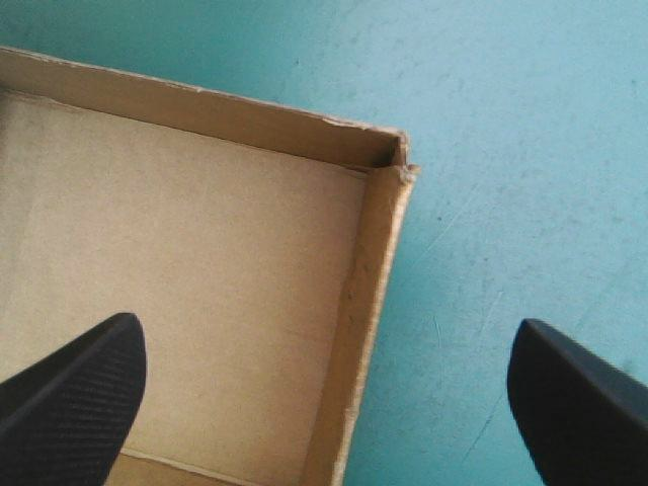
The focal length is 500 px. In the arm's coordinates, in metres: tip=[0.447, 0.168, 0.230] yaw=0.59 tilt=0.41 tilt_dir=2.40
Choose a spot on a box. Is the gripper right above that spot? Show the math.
Box: pixel (235, 220)
Going straight down, the gripper lands at: (349, 296)
Gap right in the picture ≈ -0.061 m
Gap up in the picture ≈ 0.036 m
Picture right, in the arm's axes = (cos(yaw), sin(yaw)) = (cos(0.59), sin(0.59)) = (0.831, 0.556)
Picture up, in the arm's axes = (-sin(yaw), cos(yaw)) = (-0.556, 0.831)
Move = gap right × picture right + gap up × picture up = -0.061 × (0.831, 0.556) + 0.036 × (-0.556, 0.831) = (-0.071, -0.004) m
Target = tip + move = (0.447, 0.168) + (-0.071, -0.004) = (0.376, 0.164) m
Distance to move = √((-0.071)² + (-0.004)²) = 0.071 m
Lined up (within 0.02 m)? 0.071 ≥ 0.02, so no
